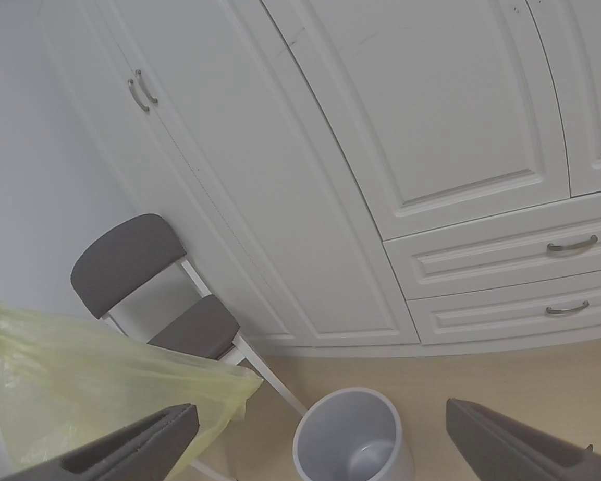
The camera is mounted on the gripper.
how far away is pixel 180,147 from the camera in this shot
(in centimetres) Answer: Depth: 68.0 centimetres.
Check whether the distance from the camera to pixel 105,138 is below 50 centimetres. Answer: No
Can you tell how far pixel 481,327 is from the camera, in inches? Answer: I'd say 23.2 inches.
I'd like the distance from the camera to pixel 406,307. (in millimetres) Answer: The depth is 663 millimetres.
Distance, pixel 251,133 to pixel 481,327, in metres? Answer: That's roughly 0.737 metres.
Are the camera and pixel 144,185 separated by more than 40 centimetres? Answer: Yes
